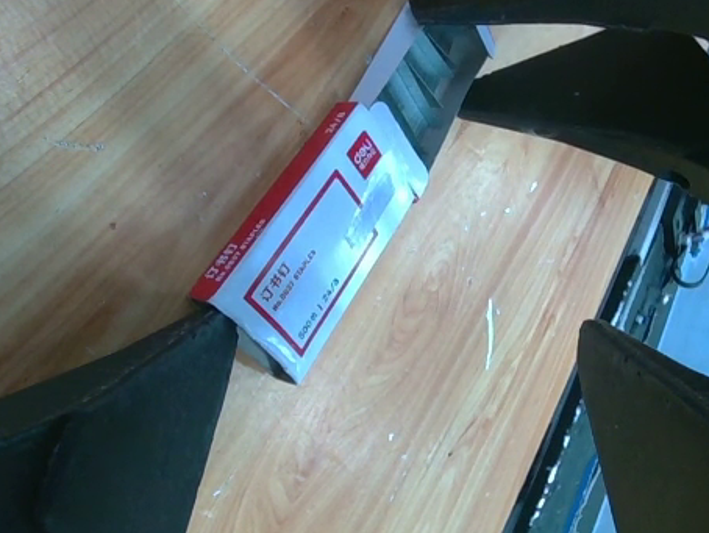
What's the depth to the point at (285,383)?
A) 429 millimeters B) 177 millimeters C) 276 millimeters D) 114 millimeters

B

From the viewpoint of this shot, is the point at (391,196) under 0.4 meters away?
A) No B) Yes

B

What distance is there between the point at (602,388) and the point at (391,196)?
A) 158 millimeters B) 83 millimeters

B

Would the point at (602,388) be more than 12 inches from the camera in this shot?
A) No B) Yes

A

